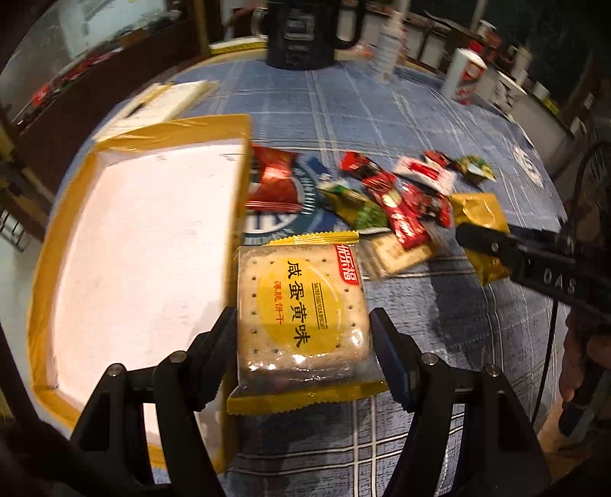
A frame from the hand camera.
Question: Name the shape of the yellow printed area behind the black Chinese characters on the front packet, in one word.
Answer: Circle

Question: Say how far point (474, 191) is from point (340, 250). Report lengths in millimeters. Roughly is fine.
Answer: 266 millimeters.

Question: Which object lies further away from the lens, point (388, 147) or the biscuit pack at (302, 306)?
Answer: Point (388, 147).

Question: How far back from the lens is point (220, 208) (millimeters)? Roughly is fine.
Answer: 210 millimeters.

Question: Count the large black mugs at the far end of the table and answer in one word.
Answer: One

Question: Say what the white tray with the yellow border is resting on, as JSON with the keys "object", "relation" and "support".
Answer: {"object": "white tray with yellow border", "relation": "on", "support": "table with blue checked cloth"}

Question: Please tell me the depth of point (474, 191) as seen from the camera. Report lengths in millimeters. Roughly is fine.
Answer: 257 millimeters.

